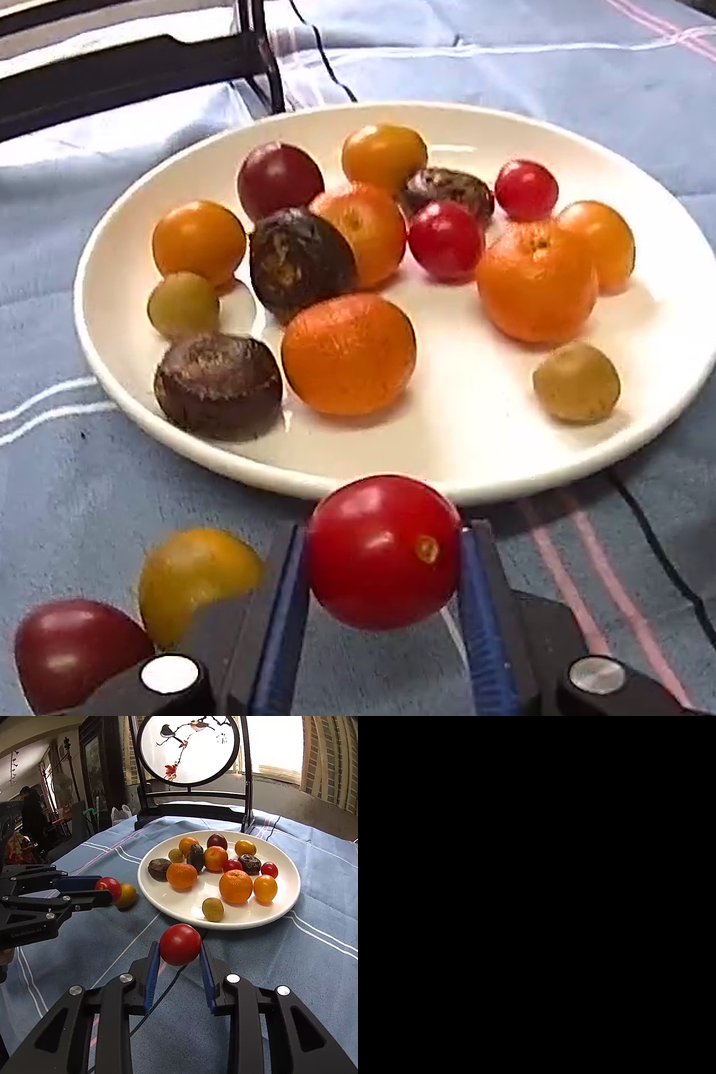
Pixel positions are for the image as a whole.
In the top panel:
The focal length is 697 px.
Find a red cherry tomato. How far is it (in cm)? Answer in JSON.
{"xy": [382, 552], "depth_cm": 11.4}
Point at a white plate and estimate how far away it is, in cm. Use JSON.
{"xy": [663, 354], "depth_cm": 24.4}
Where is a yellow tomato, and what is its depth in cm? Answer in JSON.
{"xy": [193, 580], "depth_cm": 16.9}
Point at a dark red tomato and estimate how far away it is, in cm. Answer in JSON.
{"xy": [75, 648], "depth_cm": 15.3}
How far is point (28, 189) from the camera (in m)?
0.375
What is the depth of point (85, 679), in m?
0.150
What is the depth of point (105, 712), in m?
0.070
